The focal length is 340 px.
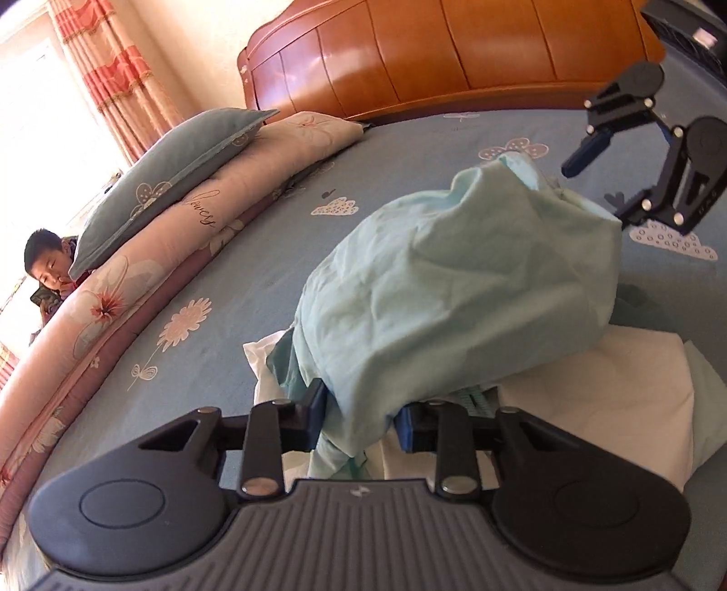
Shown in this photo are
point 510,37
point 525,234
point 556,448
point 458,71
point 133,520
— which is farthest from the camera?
point 458,71

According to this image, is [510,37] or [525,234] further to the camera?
[510,37]

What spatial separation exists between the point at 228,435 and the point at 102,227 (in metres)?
0.922

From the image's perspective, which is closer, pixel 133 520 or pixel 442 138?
pixel 133 520

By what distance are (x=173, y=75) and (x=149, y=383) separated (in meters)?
2.391

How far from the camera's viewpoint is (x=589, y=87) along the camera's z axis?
21.32 inches

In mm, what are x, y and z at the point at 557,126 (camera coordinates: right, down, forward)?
(434, -397, 577)

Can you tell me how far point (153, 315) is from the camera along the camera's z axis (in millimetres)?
728

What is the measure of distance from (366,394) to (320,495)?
2.60 inches

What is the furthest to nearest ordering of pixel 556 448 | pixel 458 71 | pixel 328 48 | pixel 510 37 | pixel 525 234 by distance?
pixel 328 48
pixel 458 71
pixel 510 37
pixel 525 234
pixel 556 448

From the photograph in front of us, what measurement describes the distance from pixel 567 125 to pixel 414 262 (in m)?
0.722

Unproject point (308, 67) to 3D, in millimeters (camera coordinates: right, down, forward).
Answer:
(-204, -940, 1081)

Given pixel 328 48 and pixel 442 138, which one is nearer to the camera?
pixel 442 138

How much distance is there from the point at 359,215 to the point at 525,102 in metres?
0.570

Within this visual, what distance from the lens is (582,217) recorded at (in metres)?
0.144

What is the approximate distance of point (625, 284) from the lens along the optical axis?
0.907 ft

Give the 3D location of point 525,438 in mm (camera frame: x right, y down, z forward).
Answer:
(41, 32, 72)

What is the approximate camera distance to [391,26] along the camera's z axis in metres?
0.774

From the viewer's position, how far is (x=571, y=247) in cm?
14.7

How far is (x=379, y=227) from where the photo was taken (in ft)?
0.531

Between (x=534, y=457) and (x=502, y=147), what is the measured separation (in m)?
0.696

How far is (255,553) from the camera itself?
41 mm

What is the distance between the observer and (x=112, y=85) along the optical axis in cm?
141.5
